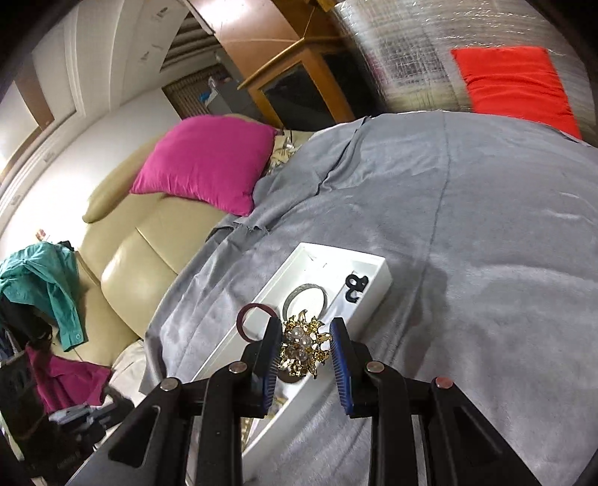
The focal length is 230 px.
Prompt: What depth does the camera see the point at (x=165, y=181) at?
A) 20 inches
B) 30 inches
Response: A

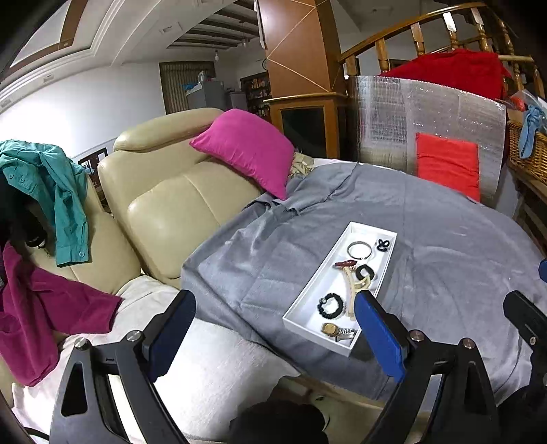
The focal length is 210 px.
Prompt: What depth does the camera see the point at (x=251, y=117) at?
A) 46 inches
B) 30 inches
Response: B

